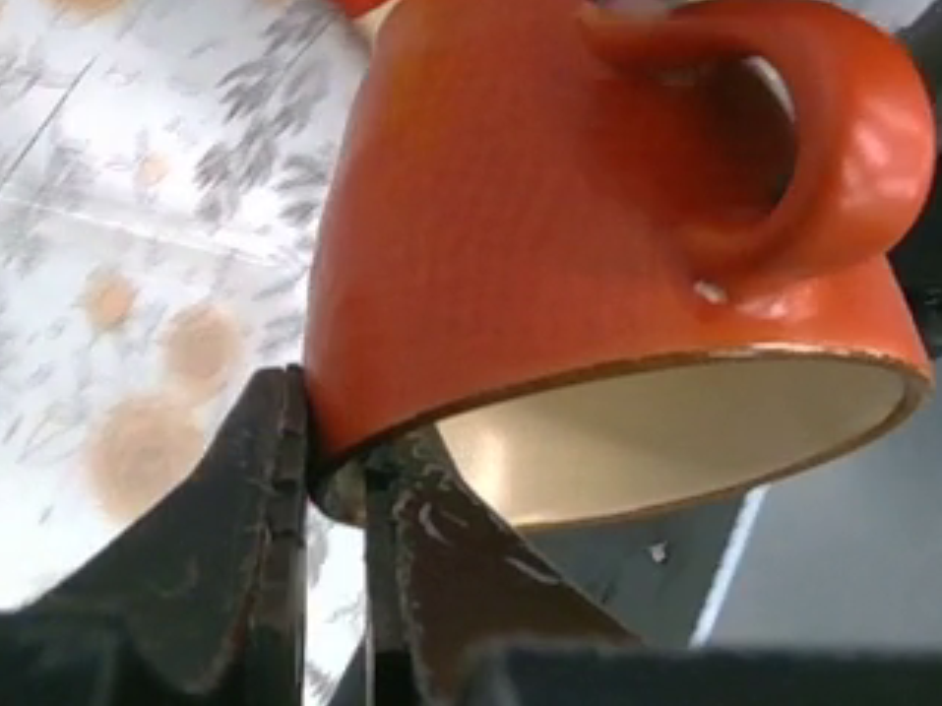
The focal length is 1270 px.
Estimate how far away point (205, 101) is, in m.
0.450
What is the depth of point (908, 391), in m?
0.133
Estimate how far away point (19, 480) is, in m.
0.389
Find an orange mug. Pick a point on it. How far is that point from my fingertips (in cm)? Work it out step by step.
Where the fingertips would meet: at (332, 395), depth ≈ 14.9 cm
Orange mug: at (600, 279), depth ≈ 11.4 cm
Ahead = object depth − fingertip depth = 11.4 − 14.9 = -3.5 cm
Right of the fingertips ≈ 2.5 cm
Down from the fingertips ≈ -1.5 cm
Total distance = √(ahead² + right² + down²) = √((-3.5)² + 2.5² + (-1.5)²) = 4.6 cm
